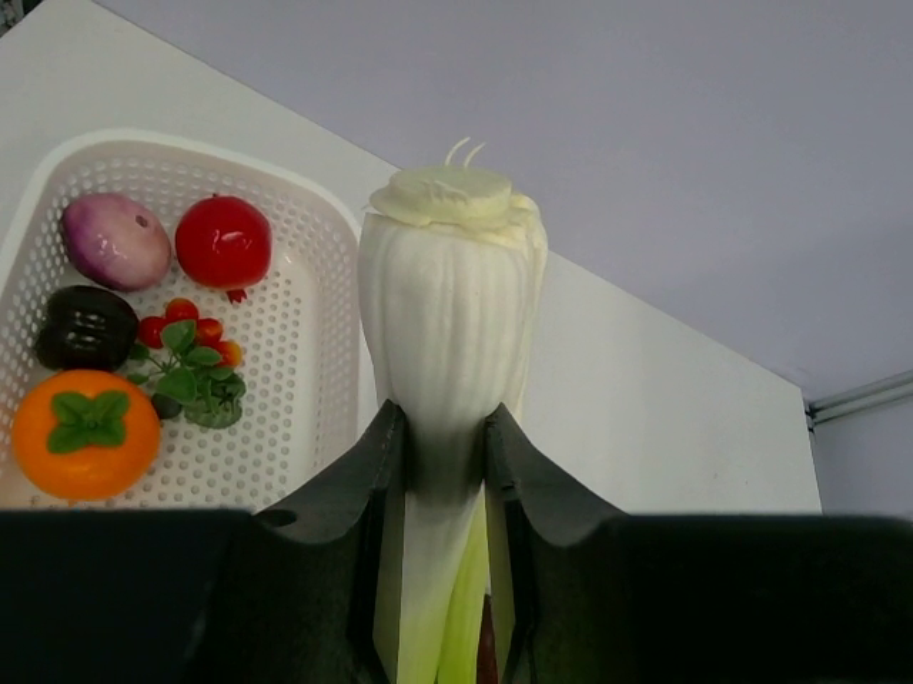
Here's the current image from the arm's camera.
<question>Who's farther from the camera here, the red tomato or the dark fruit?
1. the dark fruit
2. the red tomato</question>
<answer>2. the red tomato</answer>
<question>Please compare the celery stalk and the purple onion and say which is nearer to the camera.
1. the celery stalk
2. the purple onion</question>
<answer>1. the celery stalk</answer>
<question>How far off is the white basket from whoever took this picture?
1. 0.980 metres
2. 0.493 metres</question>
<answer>2. 0.493 metres</answer>
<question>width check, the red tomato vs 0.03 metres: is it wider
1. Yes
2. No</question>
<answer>1. Yes</answer>
